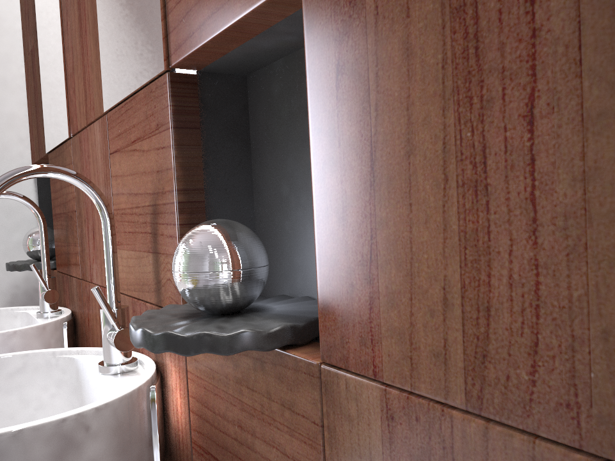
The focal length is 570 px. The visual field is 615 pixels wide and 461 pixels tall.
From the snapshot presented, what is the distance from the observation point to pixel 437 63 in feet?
1.14

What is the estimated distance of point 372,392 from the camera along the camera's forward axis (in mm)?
420

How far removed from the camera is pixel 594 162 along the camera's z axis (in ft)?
0.88

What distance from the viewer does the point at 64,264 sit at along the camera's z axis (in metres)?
1.43

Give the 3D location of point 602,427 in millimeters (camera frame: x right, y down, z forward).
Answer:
(142, 95, 274)

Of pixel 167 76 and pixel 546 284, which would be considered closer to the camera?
pixel 546 284

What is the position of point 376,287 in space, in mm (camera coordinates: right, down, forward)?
(50, 41, 409)

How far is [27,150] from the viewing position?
178 cm

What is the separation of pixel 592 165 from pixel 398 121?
0.46 feet

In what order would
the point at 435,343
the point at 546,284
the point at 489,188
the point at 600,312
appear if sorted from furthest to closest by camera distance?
1. the point at 435,343
2. the point at 489,188
3. the point at 546,284
4. the point at 600,312

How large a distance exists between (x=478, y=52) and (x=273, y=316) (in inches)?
13.5

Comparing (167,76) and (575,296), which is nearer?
(575,296)

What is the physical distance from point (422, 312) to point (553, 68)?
17 cm

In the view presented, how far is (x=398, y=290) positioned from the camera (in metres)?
0.39

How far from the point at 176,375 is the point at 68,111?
2.48 ft

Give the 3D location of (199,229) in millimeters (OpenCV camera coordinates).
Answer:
(-111, -1, 583)

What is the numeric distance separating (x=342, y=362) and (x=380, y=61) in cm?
23

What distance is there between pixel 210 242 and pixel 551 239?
353 millimetres

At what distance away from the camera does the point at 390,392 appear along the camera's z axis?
1.32 ft

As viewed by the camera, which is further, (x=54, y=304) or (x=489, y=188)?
(x=54, y=304)

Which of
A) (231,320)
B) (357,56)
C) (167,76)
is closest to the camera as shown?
(357,56)

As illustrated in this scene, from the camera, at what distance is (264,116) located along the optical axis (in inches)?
30.1

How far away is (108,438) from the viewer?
67 cm
